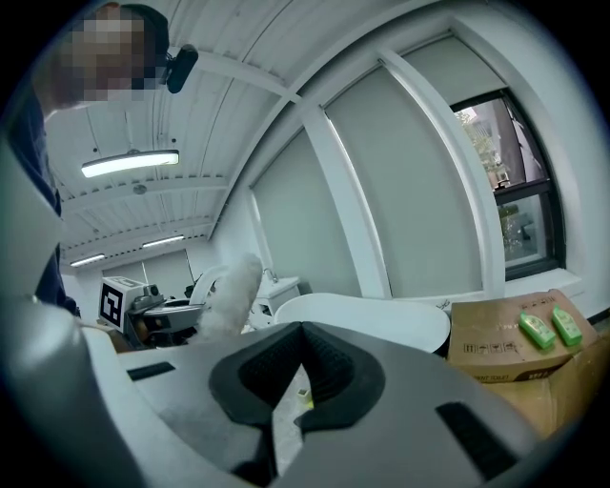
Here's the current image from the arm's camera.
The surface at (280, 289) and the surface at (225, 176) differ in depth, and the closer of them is the surface at (280, 289).
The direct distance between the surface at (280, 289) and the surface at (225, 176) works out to 7 feet.
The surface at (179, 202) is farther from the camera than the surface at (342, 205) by 4 feet.
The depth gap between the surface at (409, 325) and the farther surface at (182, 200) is 5 feet.
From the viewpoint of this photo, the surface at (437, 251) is 3 feet away.
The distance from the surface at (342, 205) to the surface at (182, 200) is 10 feet.
